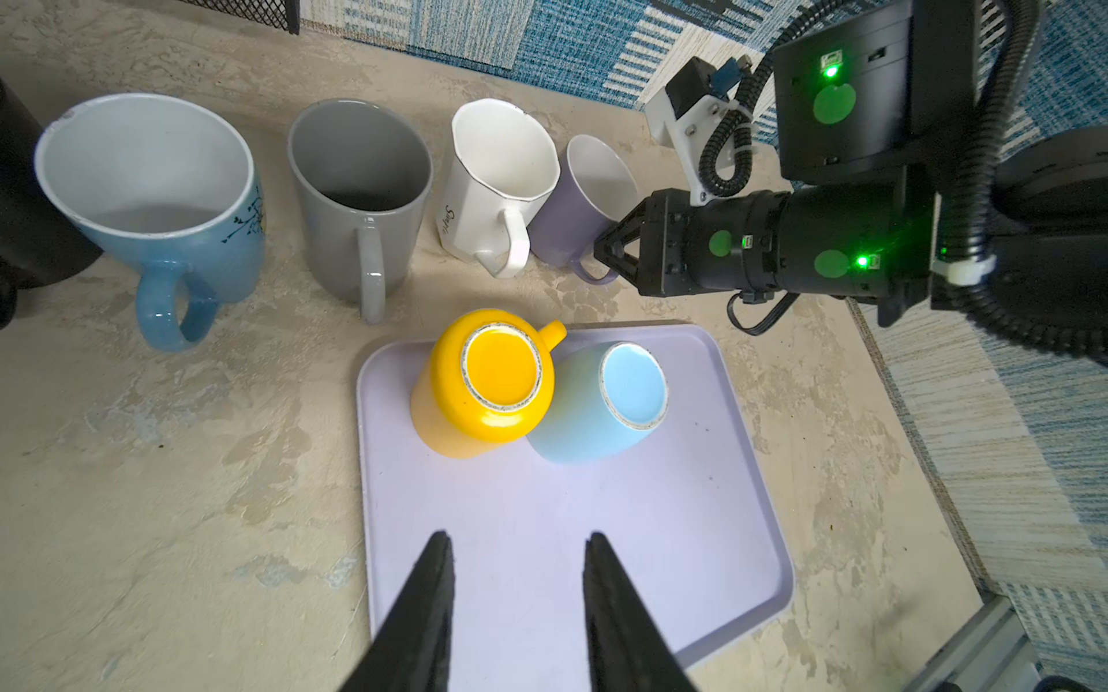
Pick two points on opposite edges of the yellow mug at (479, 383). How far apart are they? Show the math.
Real span ~ 7.8 cm
Edges: (422, 371), (551, 399)
Span in the image = sqrt((551 - 422)**2 + (399 - 371)**2) = 132 px
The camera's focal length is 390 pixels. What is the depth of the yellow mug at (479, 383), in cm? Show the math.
Distance from the camera = focal length * real span / span in the image = 390 * 7.8 / 132 = 23.0 cm
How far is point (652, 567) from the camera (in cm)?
33.3
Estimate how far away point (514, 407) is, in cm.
22.5
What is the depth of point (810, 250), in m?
0.206
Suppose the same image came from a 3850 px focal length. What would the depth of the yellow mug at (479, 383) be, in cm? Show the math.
Distance from the camera = focal length * real span / span in the image = 3850 * 7.8 / 132 = 227.5 cm
